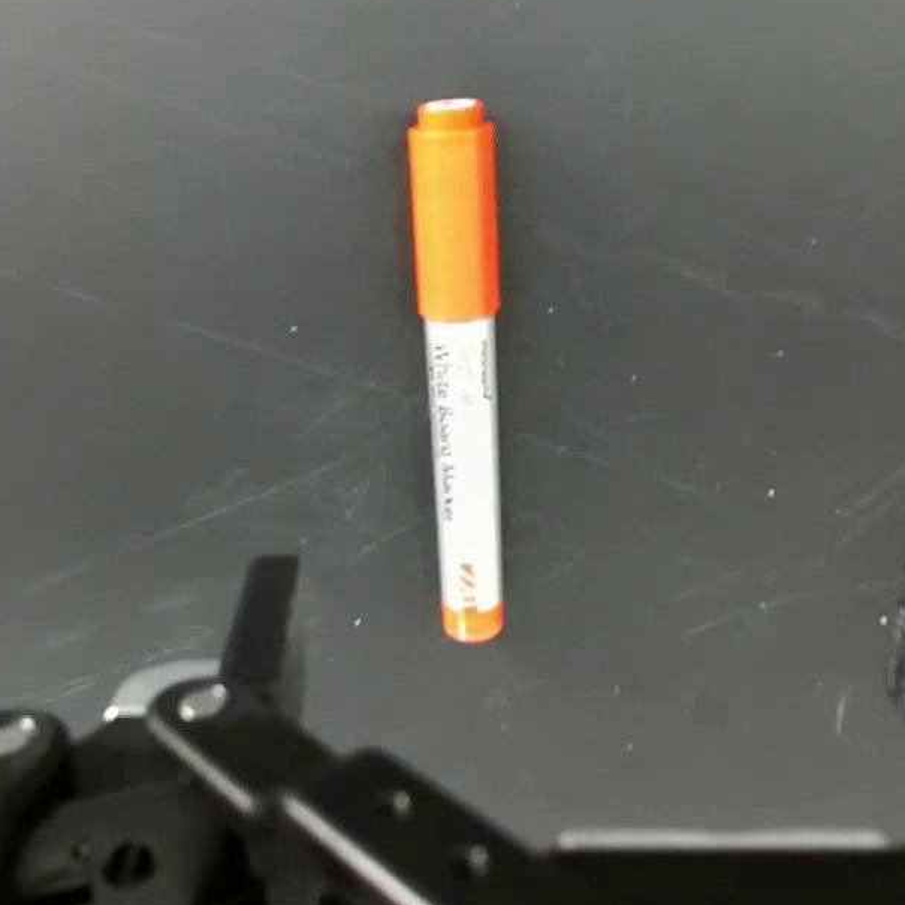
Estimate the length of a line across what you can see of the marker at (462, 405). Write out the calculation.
Actual size ≈ 14.3 cm
Edge pixels: (449, 99), (472, 641)
Apparent size = √((472 − 449)² + (641 − 99)²) = 542 px
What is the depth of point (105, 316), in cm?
27.9
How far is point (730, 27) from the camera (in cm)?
25.4
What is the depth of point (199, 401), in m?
0.288
